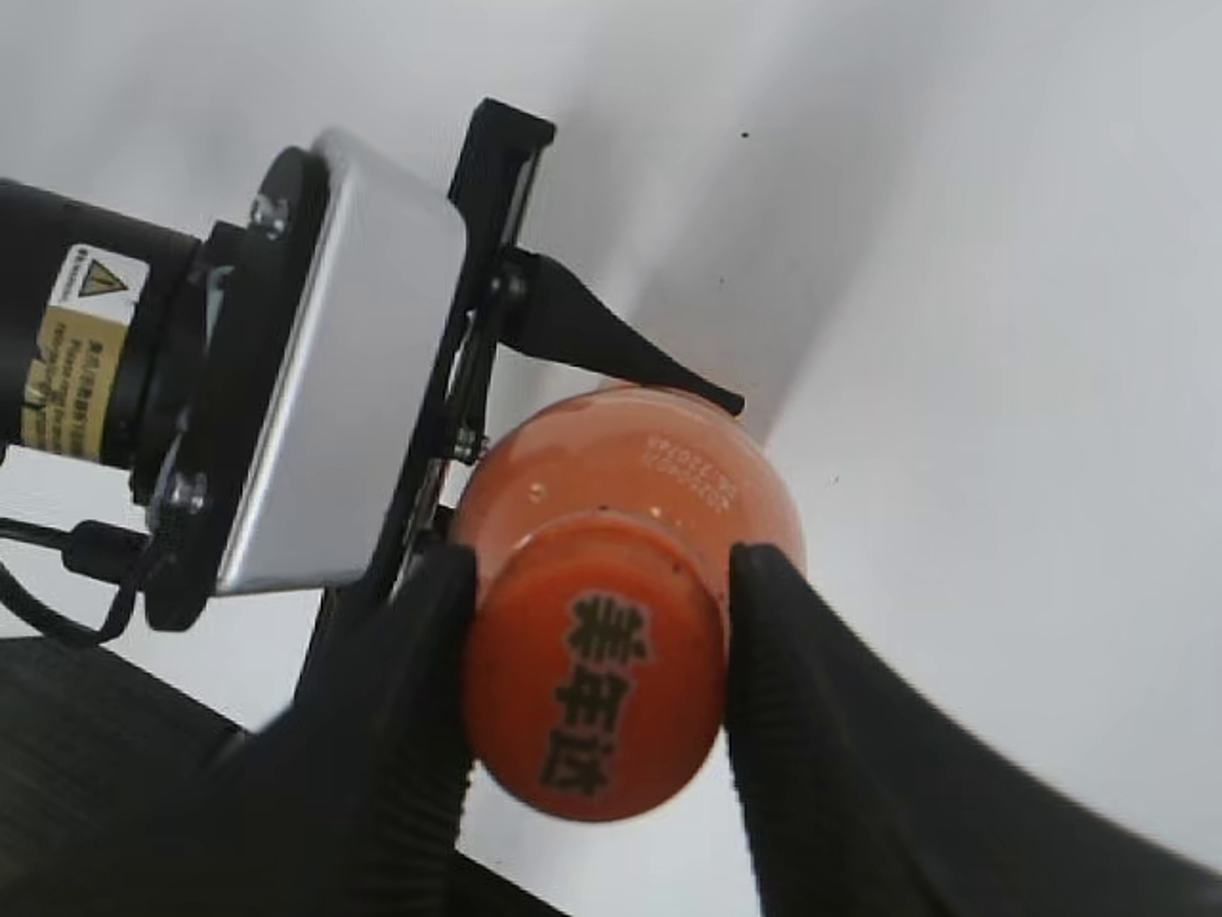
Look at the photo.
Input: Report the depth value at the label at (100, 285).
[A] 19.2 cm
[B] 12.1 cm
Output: [A] 19.2 cm
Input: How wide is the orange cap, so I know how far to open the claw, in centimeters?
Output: 2.8 cm.
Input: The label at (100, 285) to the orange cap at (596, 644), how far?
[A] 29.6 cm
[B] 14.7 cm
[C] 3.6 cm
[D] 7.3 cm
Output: [B] 14.7 cm
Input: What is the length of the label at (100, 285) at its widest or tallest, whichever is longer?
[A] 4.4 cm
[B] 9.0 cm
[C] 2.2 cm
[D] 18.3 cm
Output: [A] 4.4 cm
